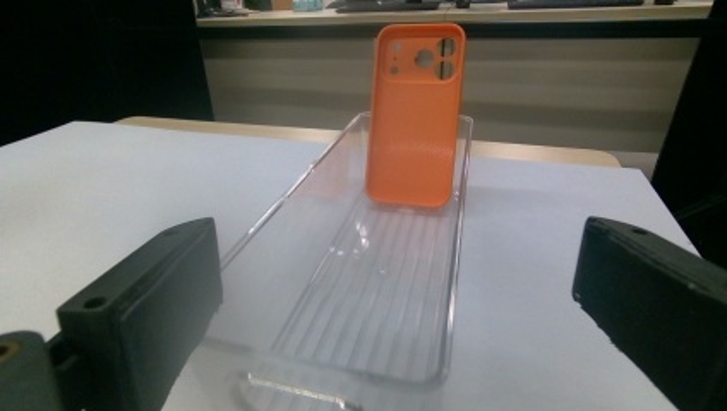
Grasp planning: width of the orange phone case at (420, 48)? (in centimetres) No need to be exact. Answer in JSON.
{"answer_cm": 7}
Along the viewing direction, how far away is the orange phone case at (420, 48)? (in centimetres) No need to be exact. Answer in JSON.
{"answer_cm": 32}
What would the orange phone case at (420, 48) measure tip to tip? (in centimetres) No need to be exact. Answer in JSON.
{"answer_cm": 15}
